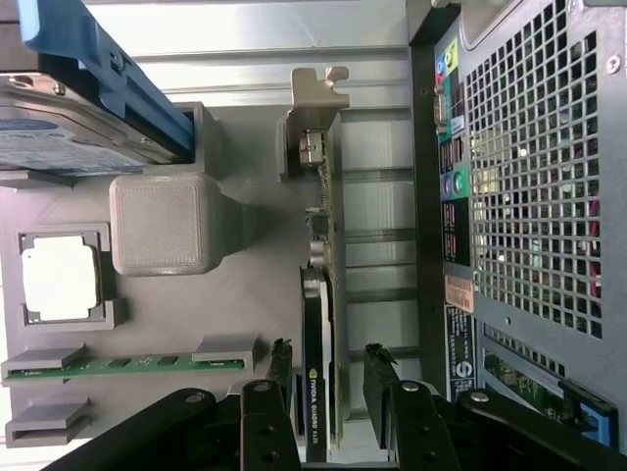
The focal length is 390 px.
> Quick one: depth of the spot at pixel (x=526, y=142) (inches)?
I'd estimate 5.8 inches.
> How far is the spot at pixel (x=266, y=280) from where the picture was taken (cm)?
Roughly 24.9 centimetres from the viewpoint.
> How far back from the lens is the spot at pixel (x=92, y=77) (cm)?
Roughly 10.9 centimetres from the viewpoint.
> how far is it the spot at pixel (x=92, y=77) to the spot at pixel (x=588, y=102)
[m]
It comes to 0.146 metres.
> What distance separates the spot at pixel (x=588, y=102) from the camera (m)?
Somewhere near 0.115 metres.
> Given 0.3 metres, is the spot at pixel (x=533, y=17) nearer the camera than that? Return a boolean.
true
